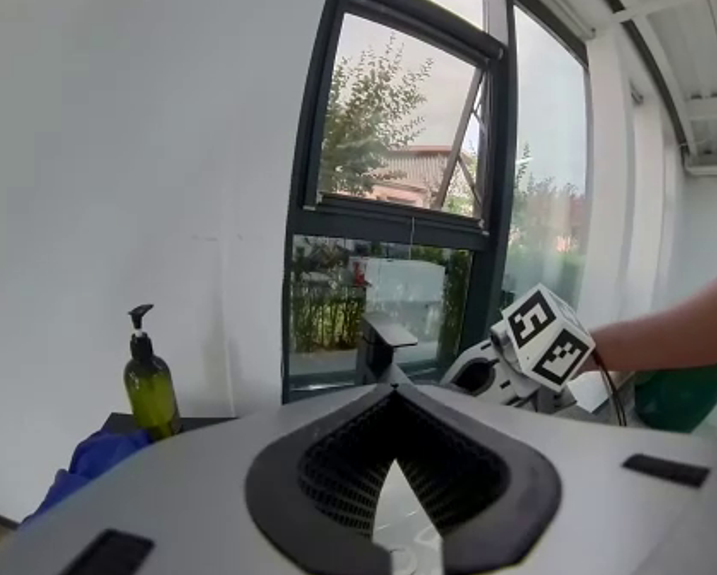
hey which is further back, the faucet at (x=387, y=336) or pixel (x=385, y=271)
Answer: pixel (x=385, y=271)
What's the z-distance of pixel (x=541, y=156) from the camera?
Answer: roughly 1.06 metres
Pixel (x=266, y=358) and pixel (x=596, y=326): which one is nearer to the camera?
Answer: pixel (x=266, y=358)
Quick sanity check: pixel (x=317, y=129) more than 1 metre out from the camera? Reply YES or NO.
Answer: NO
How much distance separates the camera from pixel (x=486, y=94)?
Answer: roughly 0.80 metres
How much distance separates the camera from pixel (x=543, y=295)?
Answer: roughly 0.23 metres
